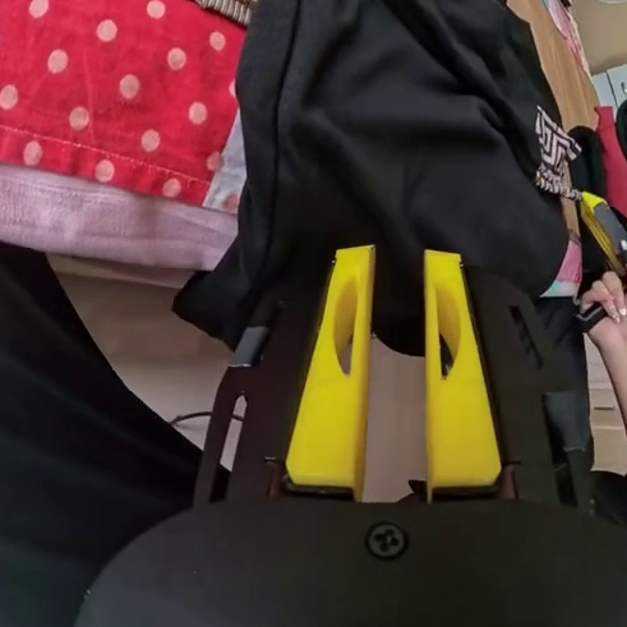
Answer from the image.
how far away is the spot at pixel [505, 452] from the camera in this shot
63 millimeters
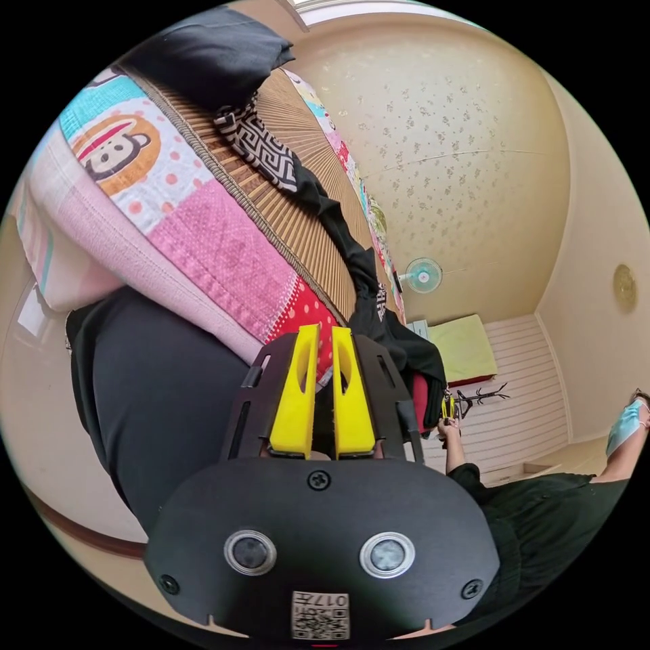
how far away is the spot at pixel [207, 243] from the camera in this shot
142 millimeters
